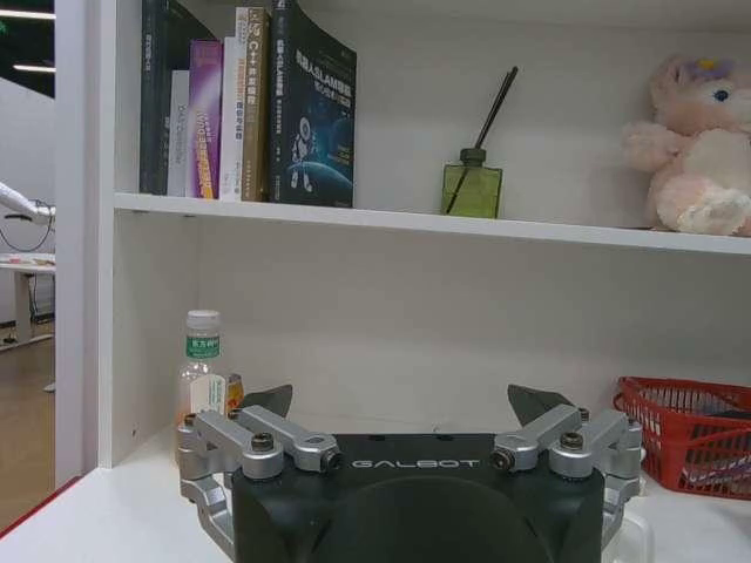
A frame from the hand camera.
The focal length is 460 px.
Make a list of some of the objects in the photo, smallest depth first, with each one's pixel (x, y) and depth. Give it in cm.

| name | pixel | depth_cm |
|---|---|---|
| white table | [132, 511] | 49.2 |
| white book | [243, 29] | 53.2 |
| brown book | [255, 147] | 56.2 |
| clear plastic bottle | [200, 381] | 56.8 |
| black book | [168, 29] | 57.9 |
| white book | [230, 156] | 58.0 |
| purple book | [203, 131] | 58.8 |
| red plastic basket | [691, 442] | 59.0 |
| white book | [180, 79] | 59.3 |
| black book | [313, 75] | 62.5 |
| pink plush toy | [697, 149] | 62.7 |
| green glass diffuser bottle | [471, 188] | 70.6 |
| white table | [22, 266] | 280.4 |

